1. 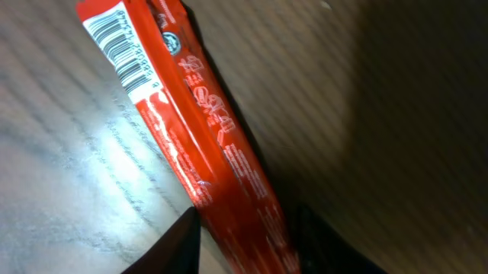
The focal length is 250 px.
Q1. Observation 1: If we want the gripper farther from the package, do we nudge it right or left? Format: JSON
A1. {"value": "right"}

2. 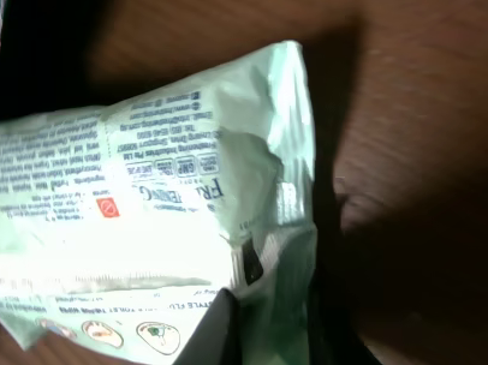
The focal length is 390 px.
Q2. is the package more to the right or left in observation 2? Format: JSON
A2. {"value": "left"}

